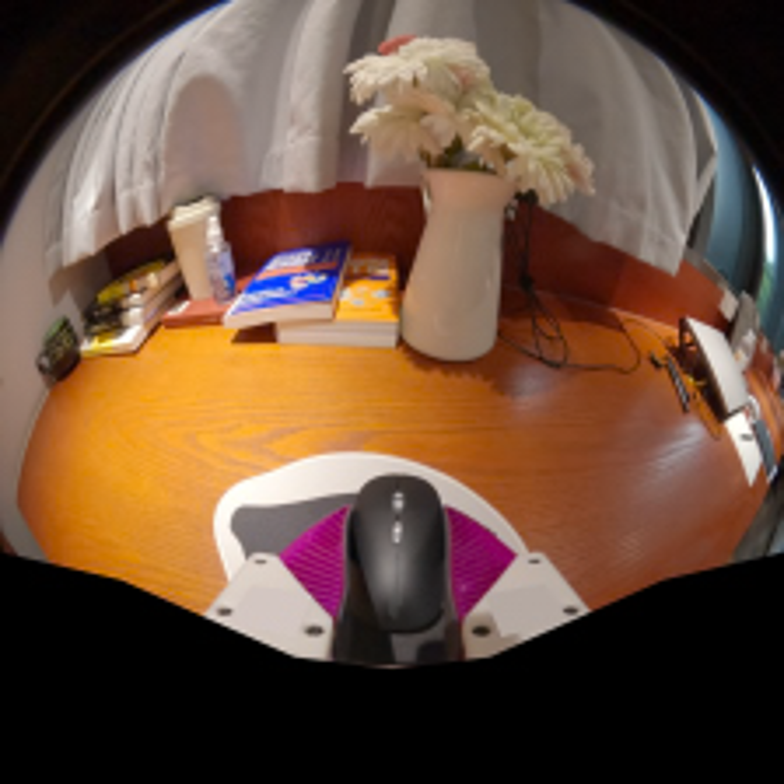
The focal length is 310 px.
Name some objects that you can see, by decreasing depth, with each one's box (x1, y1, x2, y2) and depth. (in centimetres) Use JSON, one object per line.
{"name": "black cable", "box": [497, 192, 640, 374], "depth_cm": 44.4}
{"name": "orange book", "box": [276, 252, 399, 346], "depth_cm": 39.3}
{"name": "blue book", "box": [224, 242, 350, 329], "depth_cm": 36.7}
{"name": "clear plastic bottle", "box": [206, 217, 234, 301], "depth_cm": 34.0}
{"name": "white ceramic vase", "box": [402, 168, 514, 360], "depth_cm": 31.7}
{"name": "white paper cup", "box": [168, 196, 220, 301], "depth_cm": 30.8}

